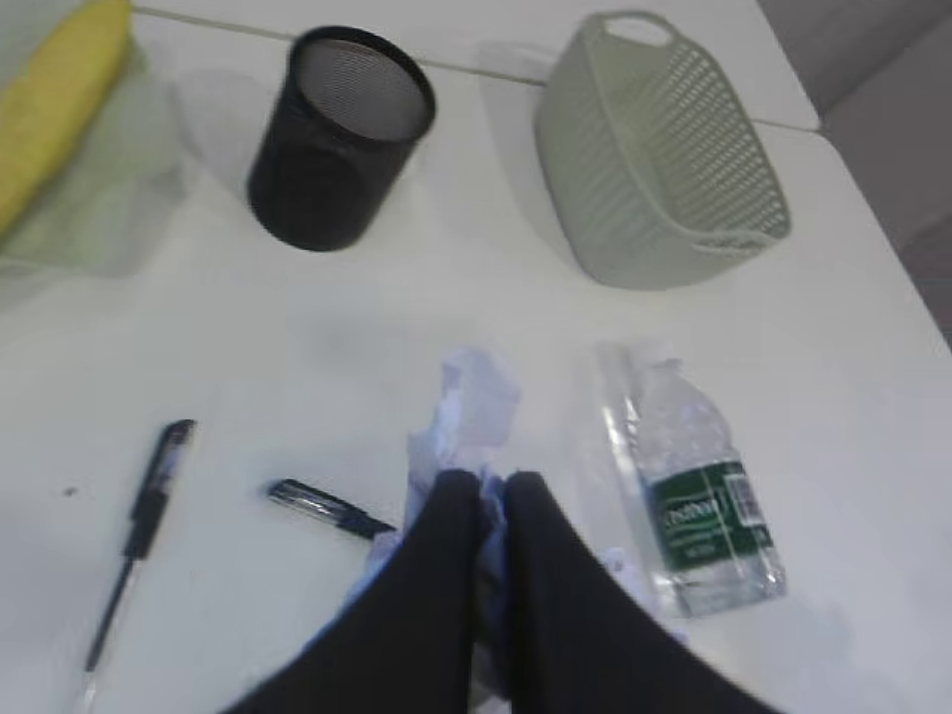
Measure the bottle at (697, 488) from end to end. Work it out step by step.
Physical size ≈ 15.6 cm
Edges: (665, 360), (727, 608)
Apparent size = √((727 − 665)² + (608 − 360)²) = 256 px
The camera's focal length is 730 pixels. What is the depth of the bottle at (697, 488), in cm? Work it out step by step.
Distance from the camera = focal length × physical size / apparent size = 730 × 15.6 / 256 = 44.5 cm
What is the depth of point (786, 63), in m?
0.884
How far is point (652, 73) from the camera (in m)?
0.622
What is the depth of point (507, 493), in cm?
10.8
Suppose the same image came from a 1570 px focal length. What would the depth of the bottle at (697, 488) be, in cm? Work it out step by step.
Distance from the camera = focal length × physical size / apparent size = 1570 × 15.6 / 256 = 95.7 cm
